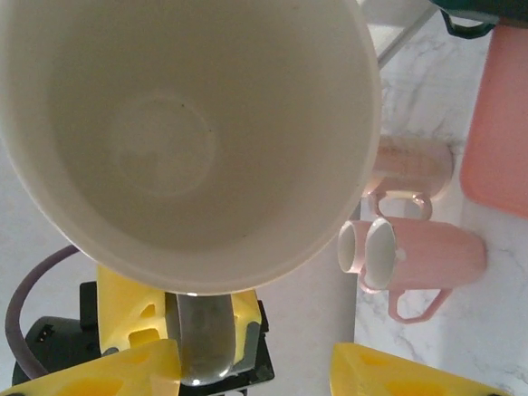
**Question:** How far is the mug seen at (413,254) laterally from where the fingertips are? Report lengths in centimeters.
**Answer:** right by 16.4 centimeters

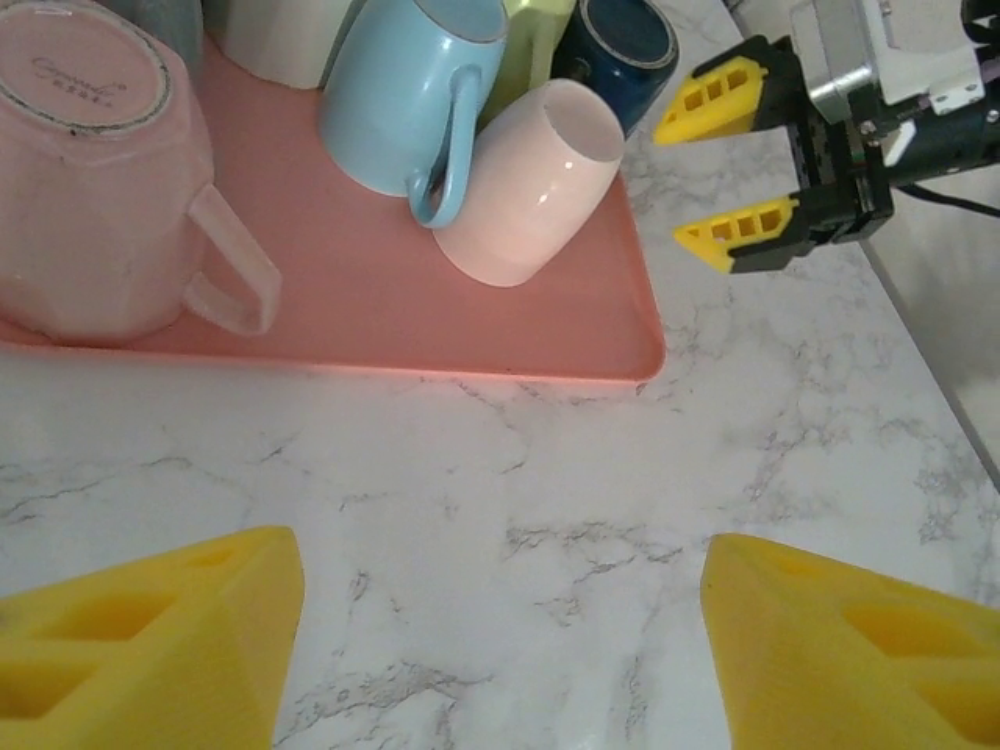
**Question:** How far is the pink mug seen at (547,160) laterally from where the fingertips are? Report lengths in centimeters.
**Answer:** right by 1.8 centimeters

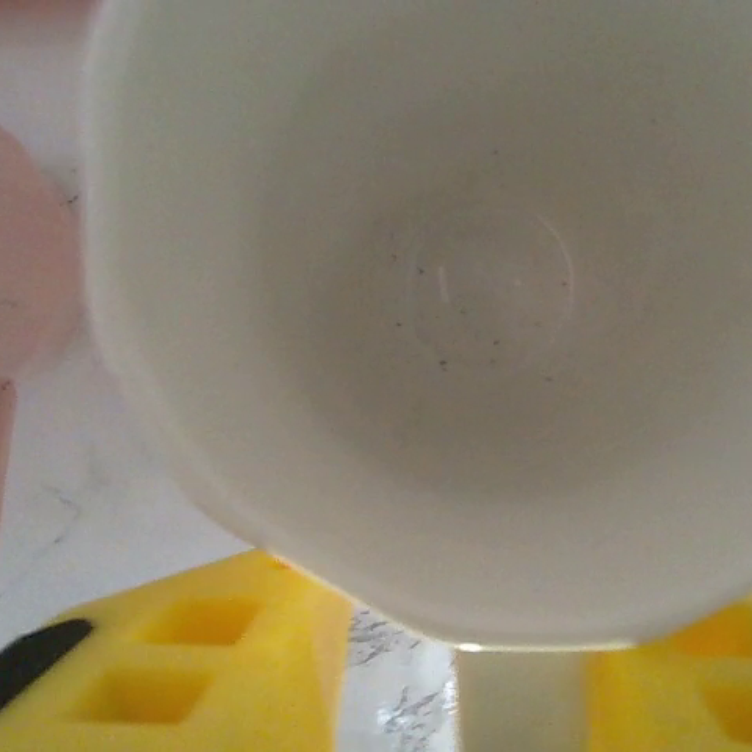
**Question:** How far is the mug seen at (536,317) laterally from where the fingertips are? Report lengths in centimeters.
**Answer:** right by 1.8 centimeters

